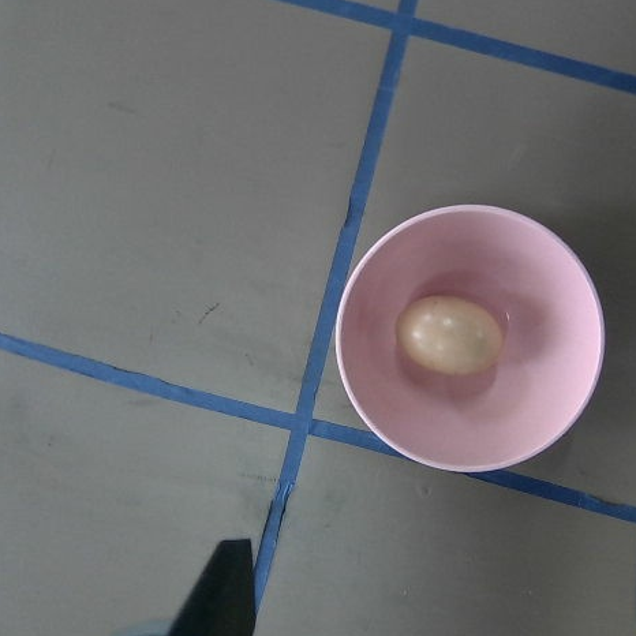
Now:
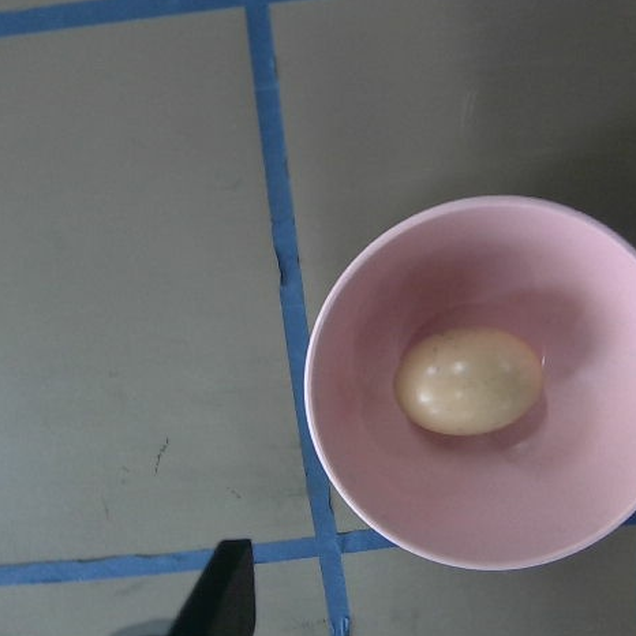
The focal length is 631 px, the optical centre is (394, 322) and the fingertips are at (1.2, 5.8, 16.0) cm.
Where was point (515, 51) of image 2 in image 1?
[559, 128]
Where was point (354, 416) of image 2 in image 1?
[362, 334]
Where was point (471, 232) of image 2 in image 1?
[490, 234]
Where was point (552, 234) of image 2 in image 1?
[543, 256]
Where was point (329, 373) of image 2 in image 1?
[359, 296]
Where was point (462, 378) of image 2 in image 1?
[448, 329]
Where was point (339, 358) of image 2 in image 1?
[369, 288]
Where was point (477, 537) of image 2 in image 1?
[416, 440]
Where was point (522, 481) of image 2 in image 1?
[458, 422]
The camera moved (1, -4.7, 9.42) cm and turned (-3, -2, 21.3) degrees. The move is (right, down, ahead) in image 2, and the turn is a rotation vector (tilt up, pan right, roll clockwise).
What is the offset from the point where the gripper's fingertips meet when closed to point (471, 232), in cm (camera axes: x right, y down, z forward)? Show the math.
Same point in image 1: (490, 234)
Lens distortion: small
With the camera's turn undone = (490, 234) rotated by (3, 2, -21.3) degrees = (468, 167)
Disparity in y = 167 − 232 = -65 px
Pixels from centre = 167 − 322 = -155 px
Depth = (focal length × move down − pixels from centre × move ahead) / disparity = (631 × (-4.7) − (-155) × 9.42) / (-65) = (-2965.7 − (-1460.1)) / (-65) = -1505.6 / (-65) = 23.2 cm
Right of the camera = (x − centre x) × depth / focal length = (471 − 394) × 23.2 / 631 = 2.8 cm
Down from the camera = (y − centre y) × depth / focal length = (232 − 322) × 23.2 / 631 = -3.3 cm
Offset = (right, down, depth) − fingertips = (2.8, -3.3, 23.2) − (1.2, 5.8, 16.0) = (1.6, -9.1, 7.2) cm
Would closing now pinch that exact spot? no
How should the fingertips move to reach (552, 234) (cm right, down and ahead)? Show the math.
Same point in image 1: (543, 256)
Lens distortion: small
With the camera's turn undone = (543, 256) rotated by (3, 2, -21.3) degrees = (526, 168)
Disparity in y = 168 − 234 = -66 px
Pixels from centre = 168 − 322 = -154 px
Depth = (focal length × move down − pixels from centre × move ahead) / disparity = (631 × (-4.7) − (-154) × 9.42) / (-66) = (-2965.7 − (-1450.68)) / (-66) = -1515.02 / (-66) = 23.0 cm
Right of the camera = (x − centre x) × depth / focal length = (552 − 394) × 23.0 / 631 = 5.8 cm
Down from the camera = (y − centre y) × depth / focal length = (234 − 322) × 23.0 / 631 = -3.2 cm
Offset = (right, down, depth) − fingertips = (5.8, -3.2, 23.0) − (1.2, 5.8, 16.0) = (4.6, -9.0, 7.0) cm
Would closing now pinch that exact spot? no
